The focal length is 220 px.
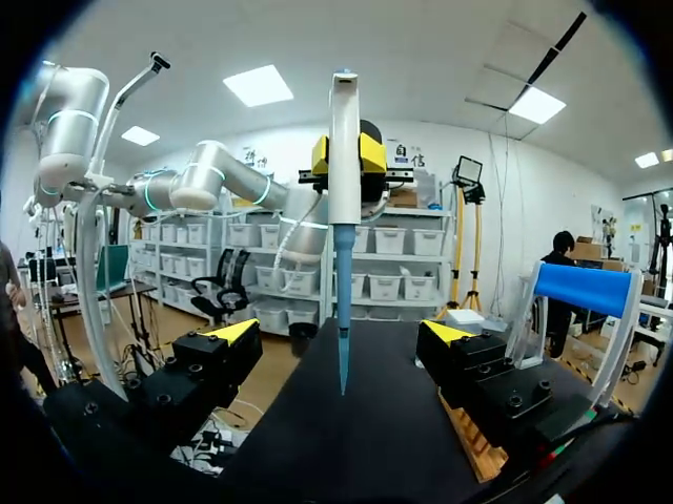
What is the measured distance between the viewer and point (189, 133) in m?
2.550

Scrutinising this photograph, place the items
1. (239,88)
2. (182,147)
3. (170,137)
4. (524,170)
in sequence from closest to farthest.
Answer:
(239,88) < (524,170) < (170,137) < (182,147)

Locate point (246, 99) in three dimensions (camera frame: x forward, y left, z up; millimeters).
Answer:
(1923, 1055, 1632)

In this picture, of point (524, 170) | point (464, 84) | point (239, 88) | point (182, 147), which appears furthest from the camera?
point (182, 147)

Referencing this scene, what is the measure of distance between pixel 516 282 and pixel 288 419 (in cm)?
302.4

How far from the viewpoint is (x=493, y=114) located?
1826 millimetres

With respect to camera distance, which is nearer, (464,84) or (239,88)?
(464,84)

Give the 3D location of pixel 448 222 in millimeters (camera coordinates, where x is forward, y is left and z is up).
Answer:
(2062, -1090, 234)

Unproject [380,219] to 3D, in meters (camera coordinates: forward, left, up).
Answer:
(2.369, -0.423, 0.272)

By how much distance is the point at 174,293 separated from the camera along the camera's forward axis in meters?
2.378

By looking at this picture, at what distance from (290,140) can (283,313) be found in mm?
2130

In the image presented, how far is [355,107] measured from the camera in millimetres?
150

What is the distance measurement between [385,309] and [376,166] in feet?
7.148

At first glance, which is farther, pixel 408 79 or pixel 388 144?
pixel 388 144

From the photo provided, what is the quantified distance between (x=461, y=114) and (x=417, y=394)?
2834 millimetres

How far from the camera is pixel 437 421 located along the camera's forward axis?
0.847ft

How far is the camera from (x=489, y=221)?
7.377 ft

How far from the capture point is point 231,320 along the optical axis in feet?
7.163

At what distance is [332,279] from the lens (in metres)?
2.051

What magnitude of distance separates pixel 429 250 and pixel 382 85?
170.7 centimetres

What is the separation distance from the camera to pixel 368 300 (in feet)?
6.411

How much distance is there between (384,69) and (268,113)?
1550 millimetres

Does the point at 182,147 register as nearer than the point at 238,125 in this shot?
No
